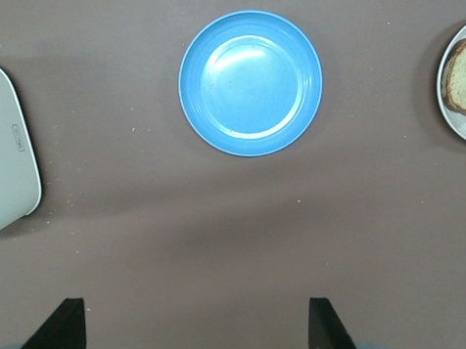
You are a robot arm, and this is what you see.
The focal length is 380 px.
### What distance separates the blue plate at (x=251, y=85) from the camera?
Roughly 540 millimeters.

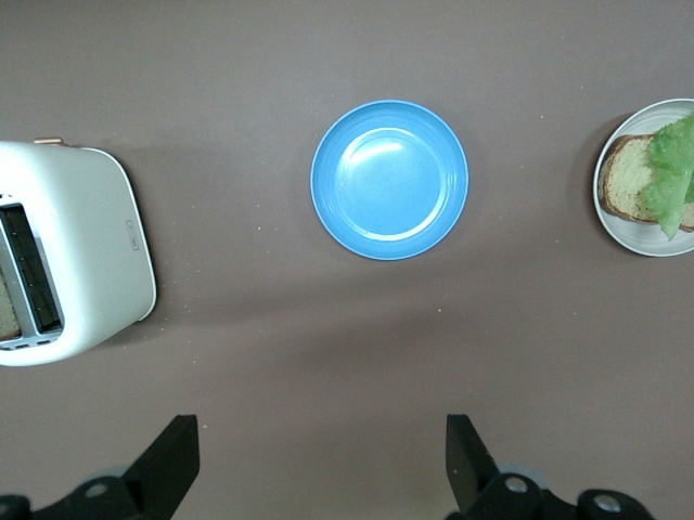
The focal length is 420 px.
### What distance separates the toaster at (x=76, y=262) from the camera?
Roughly 413 millimeters.

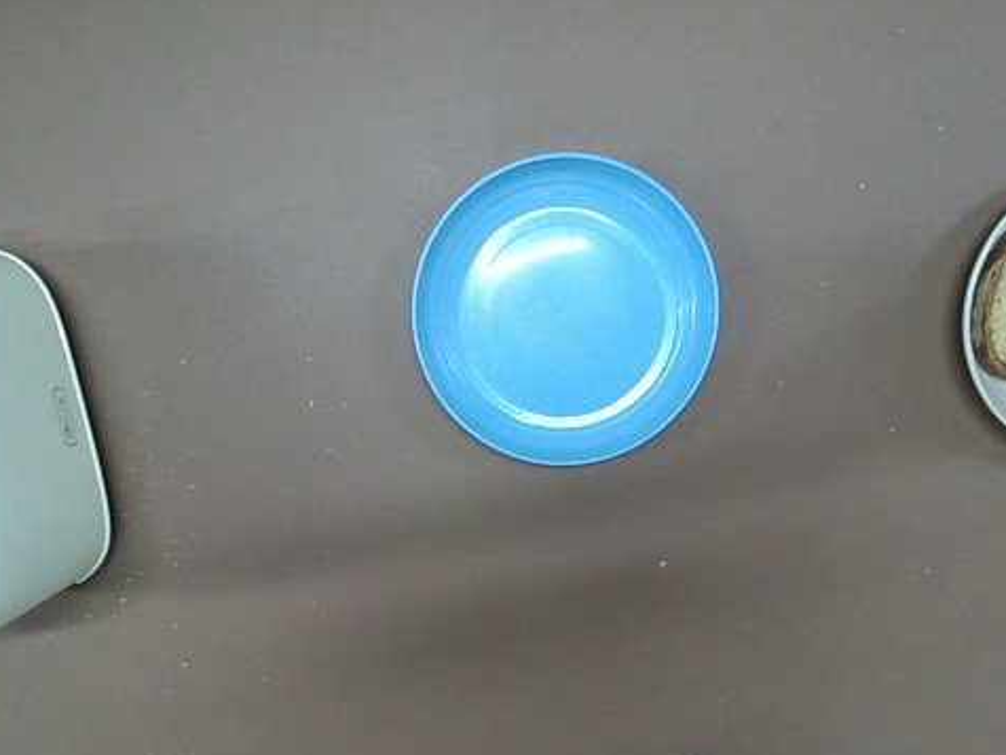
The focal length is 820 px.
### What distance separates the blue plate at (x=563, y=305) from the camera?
Roughly 543 millimeters.

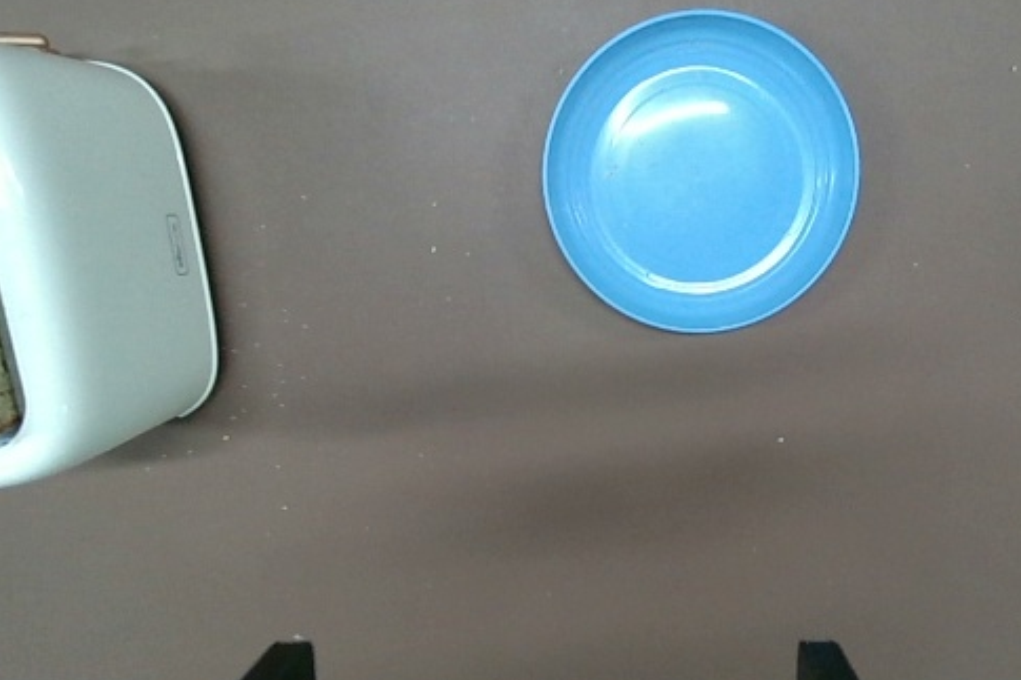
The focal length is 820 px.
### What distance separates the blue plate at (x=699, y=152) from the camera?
Roughly 524 millimeters.

